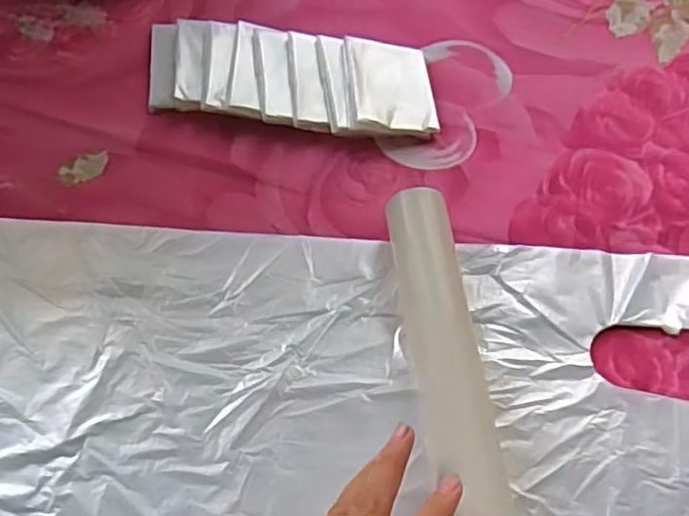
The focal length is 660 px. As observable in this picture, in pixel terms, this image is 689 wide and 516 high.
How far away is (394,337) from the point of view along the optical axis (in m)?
0.405

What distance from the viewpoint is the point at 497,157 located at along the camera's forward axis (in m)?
0.475

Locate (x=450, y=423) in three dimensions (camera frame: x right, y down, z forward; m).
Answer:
(0.058, 0.091, 0.348)

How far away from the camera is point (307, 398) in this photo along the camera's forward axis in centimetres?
38.9

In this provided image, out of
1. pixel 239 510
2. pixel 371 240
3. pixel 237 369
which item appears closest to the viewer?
pixel 239 510

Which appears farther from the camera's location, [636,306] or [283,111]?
[283,111]

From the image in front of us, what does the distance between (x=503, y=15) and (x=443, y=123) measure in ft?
0.413

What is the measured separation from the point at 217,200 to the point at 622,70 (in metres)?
0.326

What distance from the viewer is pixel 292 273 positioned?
43.2 cm

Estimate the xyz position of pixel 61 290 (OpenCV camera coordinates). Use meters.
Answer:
(-0.176, 0.022, 0.427)

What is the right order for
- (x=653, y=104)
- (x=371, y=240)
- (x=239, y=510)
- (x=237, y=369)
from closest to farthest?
(x=239, y=510) < (x=237, y=369) < (x=371, y=240) < (x=653, y=104)

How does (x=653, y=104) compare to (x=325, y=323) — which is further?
(x=653, y=104)

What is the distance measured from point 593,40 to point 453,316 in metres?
0.291

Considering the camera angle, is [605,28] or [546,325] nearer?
[546,325]

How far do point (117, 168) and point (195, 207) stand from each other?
0.069 m

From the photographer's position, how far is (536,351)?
15.65 inches

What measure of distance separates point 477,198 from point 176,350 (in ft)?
0.730

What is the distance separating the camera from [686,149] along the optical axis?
0.472 m

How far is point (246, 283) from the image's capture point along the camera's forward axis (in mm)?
429

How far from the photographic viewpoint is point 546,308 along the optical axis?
40.8cm

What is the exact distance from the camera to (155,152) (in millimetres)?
484

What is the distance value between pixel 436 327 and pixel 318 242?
4.27 inches

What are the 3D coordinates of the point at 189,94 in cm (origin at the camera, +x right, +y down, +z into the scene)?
(-10.8, -11.4, 48.9)
